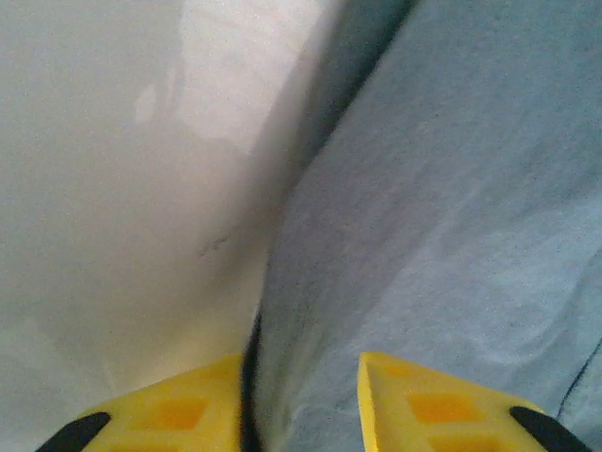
I need to know which of the spot at pixel (169, 97) and the spot at pixel (317, 279) is farther from the camera.
the spot at pixel (317, 279)
The t-shirt at (459, 209) is how far from the camera?
9.3 cm
How far does the spot at pixel (219, 128) lie from the point of view of this shot?
6.7 cm
Between the t-shirt at (459, 209) and the spot at pixel (372, 169), how far is it?
2.8 cm
Tell me how far into the scene the spot at pixel (198, 207) sits, measured from the camera.
7.2 cm
depth of the spot at pixel (245, 41)
6.3 cm
Checking: how far is the spot at pixel (476, 22) from my camera right now?
7.7 cm
